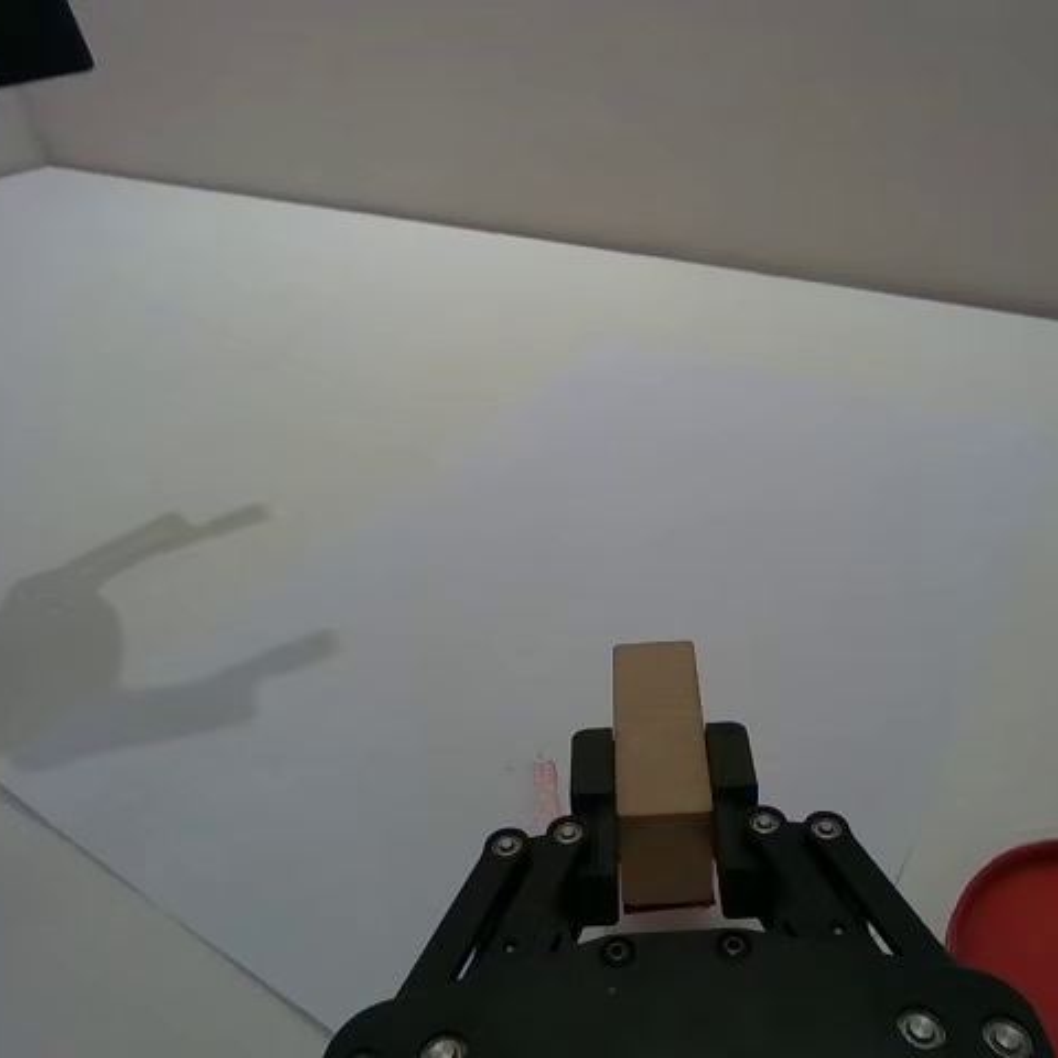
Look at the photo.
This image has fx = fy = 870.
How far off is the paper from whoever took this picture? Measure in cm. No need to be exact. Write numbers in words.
Thirty-one centimetres.

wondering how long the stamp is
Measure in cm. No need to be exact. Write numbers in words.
Five centimetres.

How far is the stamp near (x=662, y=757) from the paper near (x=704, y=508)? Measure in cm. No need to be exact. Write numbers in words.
Fifteen centimetres.

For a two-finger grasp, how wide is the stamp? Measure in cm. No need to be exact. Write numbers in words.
Two centimetres.

